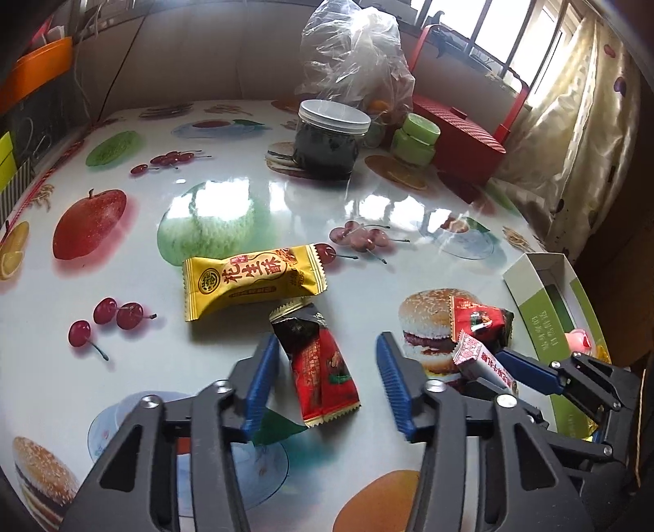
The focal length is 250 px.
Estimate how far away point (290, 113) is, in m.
0.325
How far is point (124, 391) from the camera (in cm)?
8.9
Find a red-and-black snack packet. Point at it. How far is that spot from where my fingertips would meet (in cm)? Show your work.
Where the fingertips would meet: at (324, 340), depth ~ 13.1 cm
Red-and-black snack packet: at (325, 386), depth ~ 10.4 cm
Ahead = object depth - fingertip depth = 10.4 - 13.1 = -2.7 cm
Right of the fingertips ~ 0.1 cm
Down from the fingertips ~ 1.5 cm
Distance = sqrt(ahead**2 + right**2 + down**2) = sqrt((-2.7)**2 + 0.1**2 + 1.5**2) = 3.1 cm
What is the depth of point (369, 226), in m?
0.200
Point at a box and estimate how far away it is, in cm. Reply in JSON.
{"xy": [530, 287], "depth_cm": 17.4}
